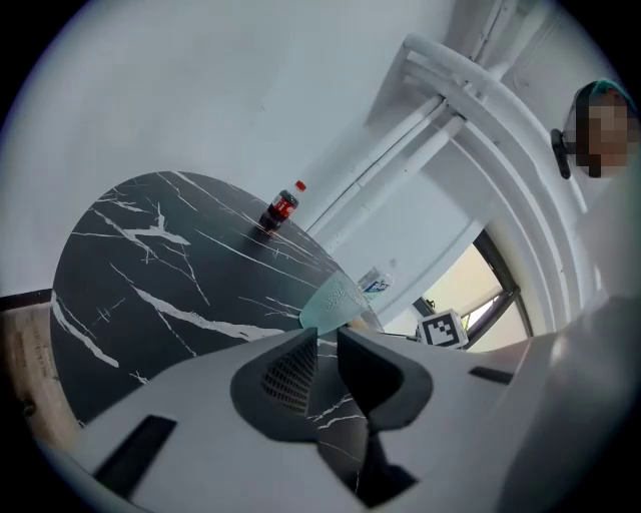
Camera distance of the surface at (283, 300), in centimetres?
24.9 centimetres
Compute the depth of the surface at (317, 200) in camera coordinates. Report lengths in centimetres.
81.8 centimetres
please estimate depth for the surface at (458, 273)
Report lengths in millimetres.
1162 millimetres
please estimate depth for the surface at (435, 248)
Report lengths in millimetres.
852 millimetres
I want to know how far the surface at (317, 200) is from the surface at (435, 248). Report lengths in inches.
31.7 inches
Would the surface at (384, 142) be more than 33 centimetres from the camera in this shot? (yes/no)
yes
